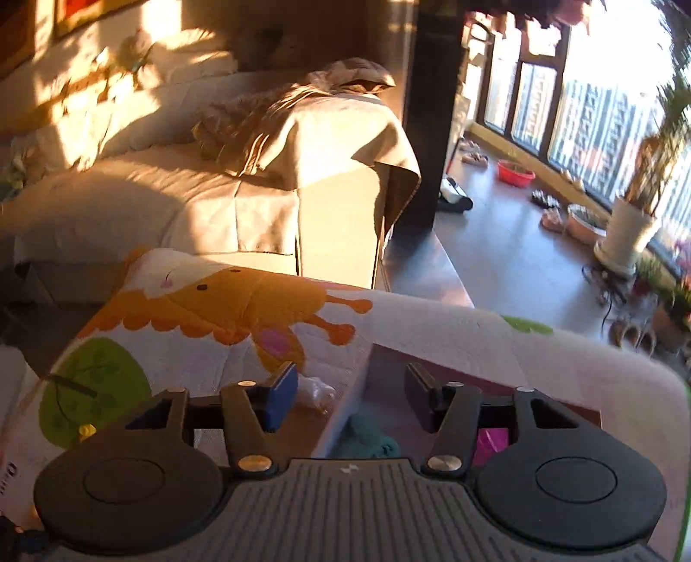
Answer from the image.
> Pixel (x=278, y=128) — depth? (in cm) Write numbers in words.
Sixty-seven centimetres.
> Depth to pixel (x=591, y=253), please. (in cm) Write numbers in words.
One hundred fifty-four centimetres.
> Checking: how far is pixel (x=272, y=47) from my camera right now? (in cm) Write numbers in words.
One hundred five centimetres.
